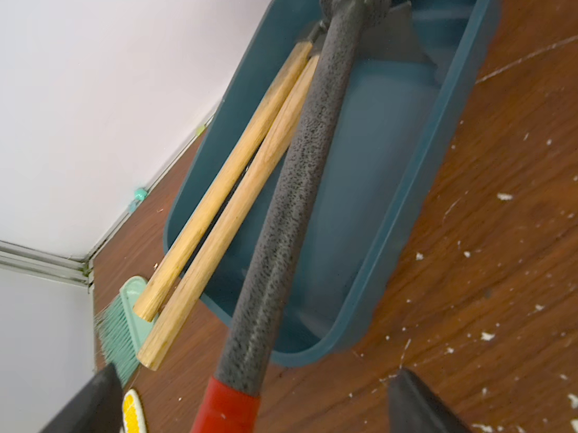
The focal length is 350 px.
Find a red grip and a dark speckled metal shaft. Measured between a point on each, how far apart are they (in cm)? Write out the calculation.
Red grip: at (227, 407), depth ≈ 14.1 cm
Dark speckled metal shaft: at (283, 232), depth ≈ 17.3 cm
Offset in the image plane ≈ 6.5 cm
Depth offset = 17.3 - 14.1 = 3.2 cm
Distance = √(offset in the image plane² + depth offset²) = √(6.5² + 3.2²) = 7.2 cm
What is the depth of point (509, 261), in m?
0.235
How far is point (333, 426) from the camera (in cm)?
26.8
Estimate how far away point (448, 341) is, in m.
0.240
